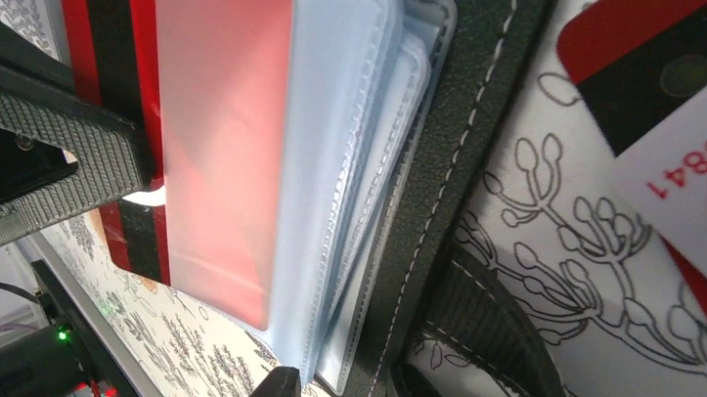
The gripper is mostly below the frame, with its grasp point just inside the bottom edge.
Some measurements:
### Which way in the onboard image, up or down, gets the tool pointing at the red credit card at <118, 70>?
For the fingers to point right at the red credit card at <118, 70>, the wrist-cam view says move up.

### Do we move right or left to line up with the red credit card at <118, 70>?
From the hand's current position, the red credit card at <118, 70> is to the left.

